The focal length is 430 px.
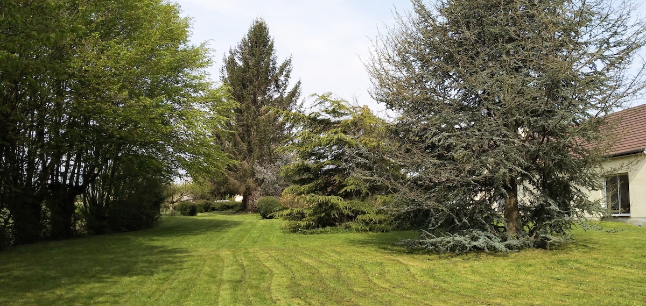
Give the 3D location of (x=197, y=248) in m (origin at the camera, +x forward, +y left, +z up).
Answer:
(12.91, 3.80, -2.88)

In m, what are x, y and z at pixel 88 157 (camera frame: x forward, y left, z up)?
(15.80, 8.67, -0.16)

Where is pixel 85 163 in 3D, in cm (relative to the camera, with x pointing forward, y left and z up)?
(1666, 924, -40)

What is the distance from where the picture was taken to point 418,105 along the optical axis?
1005cm

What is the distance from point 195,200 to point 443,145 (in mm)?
38625

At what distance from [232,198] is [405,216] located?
133ft

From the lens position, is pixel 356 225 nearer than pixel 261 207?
Yes

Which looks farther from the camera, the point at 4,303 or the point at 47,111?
the point at 47,111

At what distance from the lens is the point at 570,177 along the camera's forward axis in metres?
9.34

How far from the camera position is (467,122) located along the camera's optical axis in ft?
31.1

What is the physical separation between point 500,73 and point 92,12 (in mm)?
10656

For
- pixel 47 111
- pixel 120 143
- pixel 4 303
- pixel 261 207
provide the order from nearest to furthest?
pixel 4 303, pixel 47 111, pixel 120 143, pixel 261 207

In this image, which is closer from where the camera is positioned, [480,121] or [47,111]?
[480,121]

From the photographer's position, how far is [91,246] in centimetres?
1357

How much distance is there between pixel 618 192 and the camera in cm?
1697

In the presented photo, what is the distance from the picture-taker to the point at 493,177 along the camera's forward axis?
29.8 feet

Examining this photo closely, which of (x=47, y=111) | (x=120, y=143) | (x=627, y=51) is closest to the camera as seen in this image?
(x=627, y=51)

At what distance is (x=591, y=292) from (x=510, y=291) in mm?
1075

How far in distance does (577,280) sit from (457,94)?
15.4 ft

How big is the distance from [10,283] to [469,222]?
365 inches

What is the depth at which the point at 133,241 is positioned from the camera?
15.0m

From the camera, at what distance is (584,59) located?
8797 mm

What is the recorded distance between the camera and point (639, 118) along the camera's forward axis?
17141 mm
